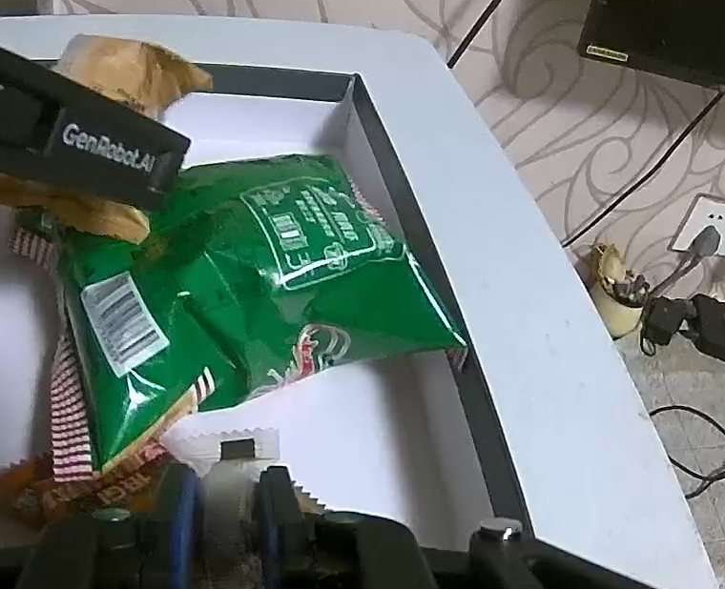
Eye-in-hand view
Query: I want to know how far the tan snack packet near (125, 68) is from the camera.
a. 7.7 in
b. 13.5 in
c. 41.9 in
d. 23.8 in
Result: a
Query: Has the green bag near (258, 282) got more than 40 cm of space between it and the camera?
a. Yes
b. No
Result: b
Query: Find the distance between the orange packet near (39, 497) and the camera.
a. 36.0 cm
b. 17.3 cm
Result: b
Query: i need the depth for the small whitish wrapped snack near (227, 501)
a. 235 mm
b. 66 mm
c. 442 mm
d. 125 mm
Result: d
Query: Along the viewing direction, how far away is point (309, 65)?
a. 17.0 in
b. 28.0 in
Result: a
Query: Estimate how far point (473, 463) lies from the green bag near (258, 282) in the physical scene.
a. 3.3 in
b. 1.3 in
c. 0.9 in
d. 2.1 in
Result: a
